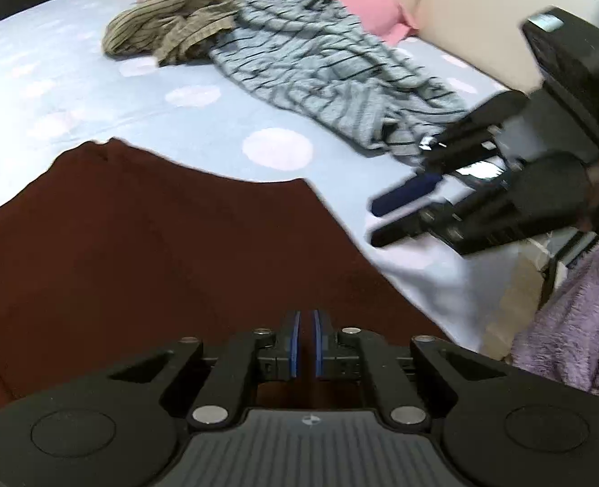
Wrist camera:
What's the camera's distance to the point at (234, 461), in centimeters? 4.8
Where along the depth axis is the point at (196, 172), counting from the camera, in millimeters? 268
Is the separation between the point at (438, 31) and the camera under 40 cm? no
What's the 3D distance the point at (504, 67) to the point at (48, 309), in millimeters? 975
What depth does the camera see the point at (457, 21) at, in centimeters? 66.8
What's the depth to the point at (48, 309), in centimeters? 17.9
